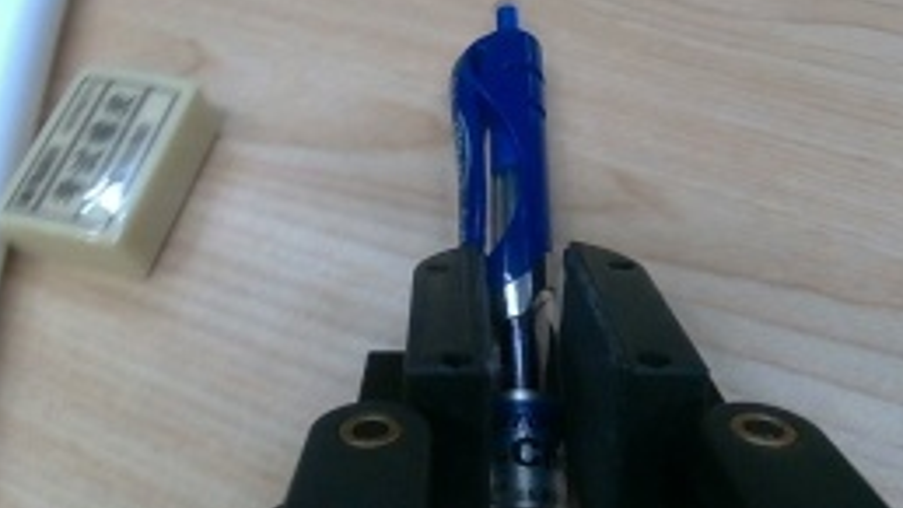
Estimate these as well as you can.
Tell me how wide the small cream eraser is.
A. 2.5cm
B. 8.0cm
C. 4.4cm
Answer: A
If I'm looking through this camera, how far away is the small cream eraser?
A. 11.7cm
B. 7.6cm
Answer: A
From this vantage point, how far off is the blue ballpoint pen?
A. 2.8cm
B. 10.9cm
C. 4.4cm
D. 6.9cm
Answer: B
